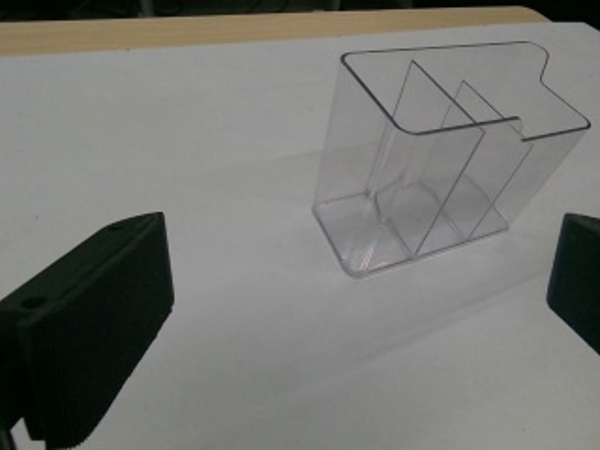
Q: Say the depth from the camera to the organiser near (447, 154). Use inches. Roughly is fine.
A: 7
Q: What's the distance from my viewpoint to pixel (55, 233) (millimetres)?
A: 227
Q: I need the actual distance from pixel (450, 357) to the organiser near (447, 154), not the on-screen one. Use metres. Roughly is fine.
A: 0.11
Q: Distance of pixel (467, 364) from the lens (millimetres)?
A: 202
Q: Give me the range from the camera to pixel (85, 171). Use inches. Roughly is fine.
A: 10
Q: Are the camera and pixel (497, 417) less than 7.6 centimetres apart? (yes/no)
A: no
